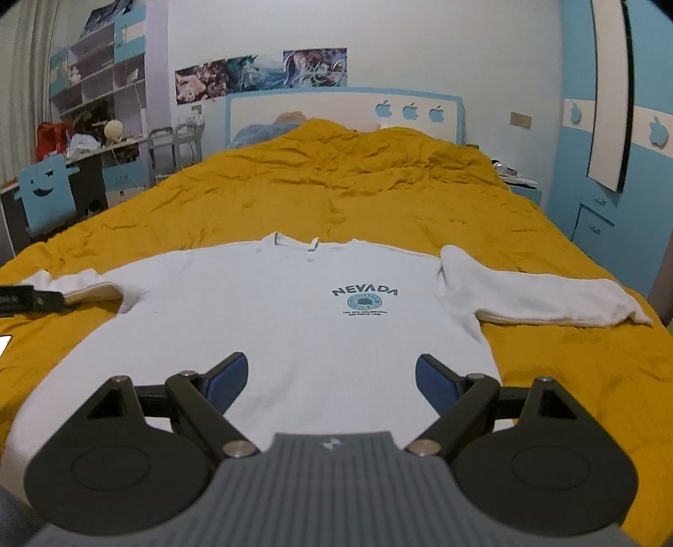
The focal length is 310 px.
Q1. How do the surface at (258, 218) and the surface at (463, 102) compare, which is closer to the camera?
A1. surface at (258, 218)

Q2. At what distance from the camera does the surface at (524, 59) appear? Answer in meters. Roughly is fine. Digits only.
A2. 1.38

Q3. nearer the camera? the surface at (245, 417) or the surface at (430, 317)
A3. surface at (245, 417)

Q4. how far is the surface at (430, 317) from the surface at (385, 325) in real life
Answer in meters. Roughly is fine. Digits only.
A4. 0.06

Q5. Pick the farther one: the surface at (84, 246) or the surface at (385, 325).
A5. surface at (84, 246)

